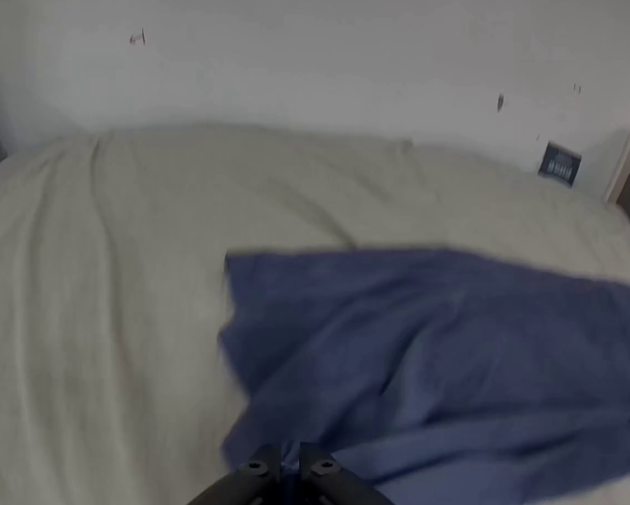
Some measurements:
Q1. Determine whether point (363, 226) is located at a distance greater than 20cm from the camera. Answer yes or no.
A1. Yes

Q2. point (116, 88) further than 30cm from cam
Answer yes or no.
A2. Yes

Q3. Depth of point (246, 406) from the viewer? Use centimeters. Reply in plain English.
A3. I'd say 17.0cm.

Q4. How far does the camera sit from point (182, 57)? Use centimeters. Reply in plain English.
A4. The camera is 68.2cm from point (182, 57).

